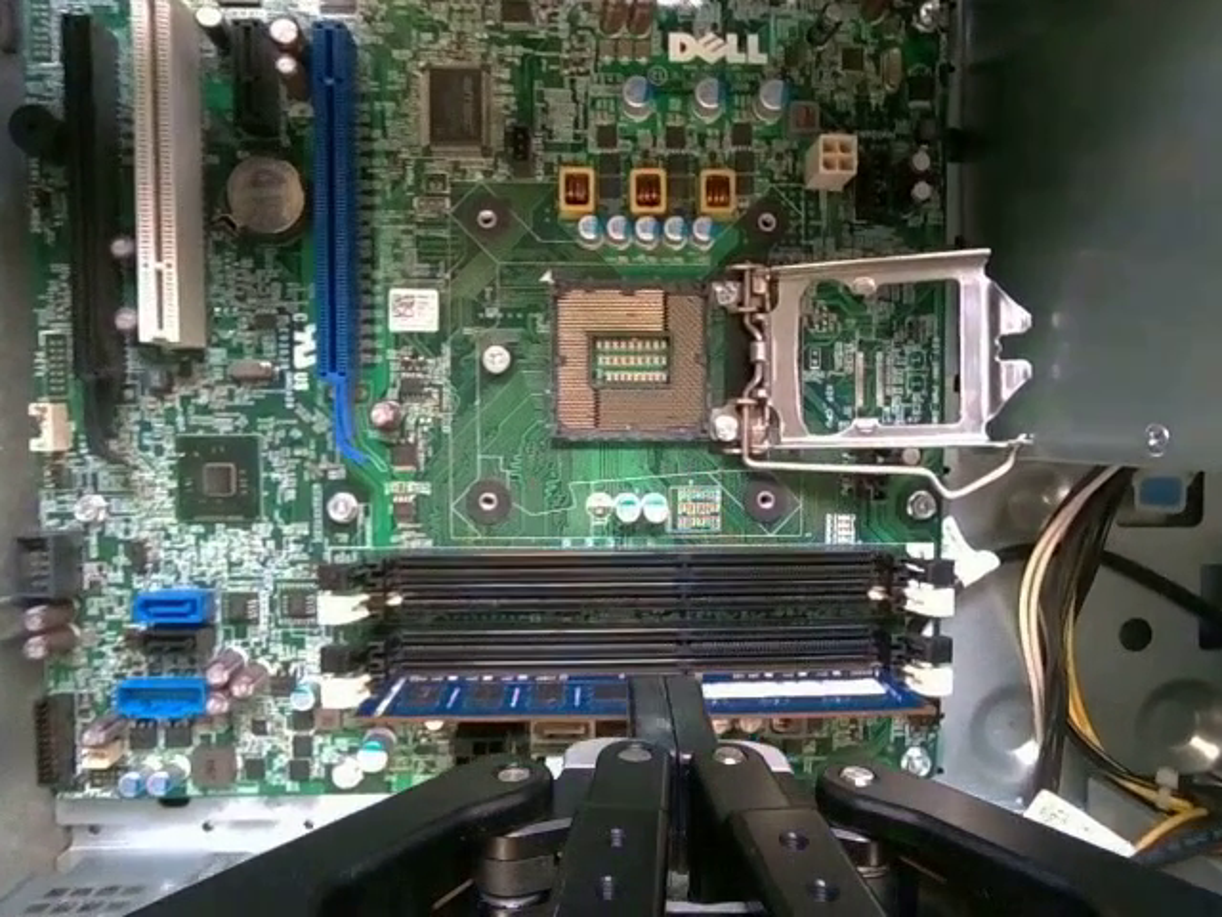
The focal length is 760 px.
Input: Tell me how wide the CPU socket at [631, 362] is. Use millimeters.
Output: About 40 millimeters.
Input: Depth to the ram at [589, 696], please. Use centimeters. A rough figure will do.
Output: About 19 centimeters.
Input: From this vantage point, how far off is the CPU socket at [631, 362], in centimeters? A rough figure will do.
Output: About 20 centimeters.
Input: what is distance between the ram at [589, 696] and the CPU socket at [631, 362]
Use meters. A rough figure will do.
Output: About 0.09 meters.
